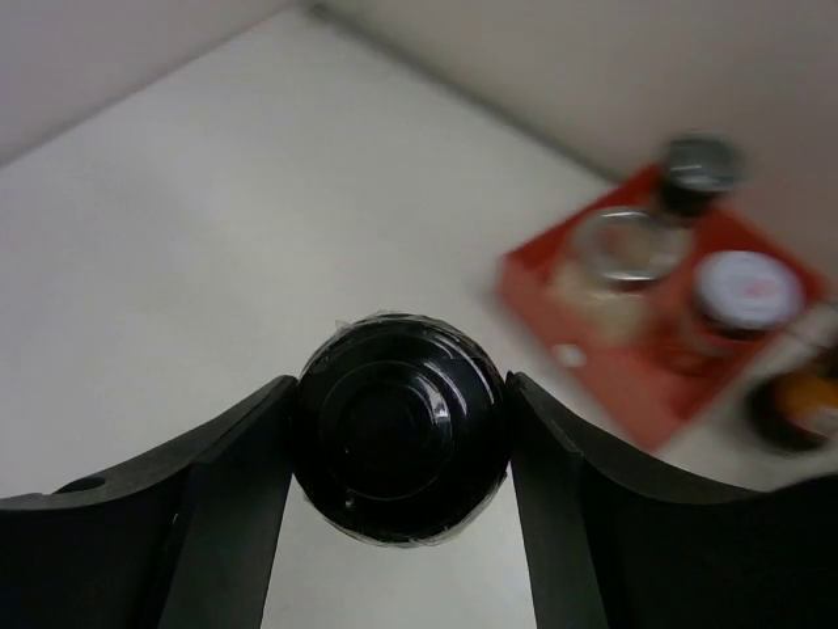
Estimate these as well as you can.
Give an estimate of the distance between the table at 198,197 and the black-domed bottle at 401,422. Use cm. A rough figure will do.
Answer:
48 centimeters
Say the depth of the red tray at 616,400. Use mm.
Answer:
393 millimeters
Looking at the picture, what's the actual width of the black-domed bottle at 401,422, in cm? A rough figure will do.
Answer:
5 centimeters
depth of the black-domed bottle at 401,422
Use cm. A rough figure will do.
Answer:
13 centimeters
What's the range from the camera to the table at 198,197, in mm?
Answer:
522 millimeters
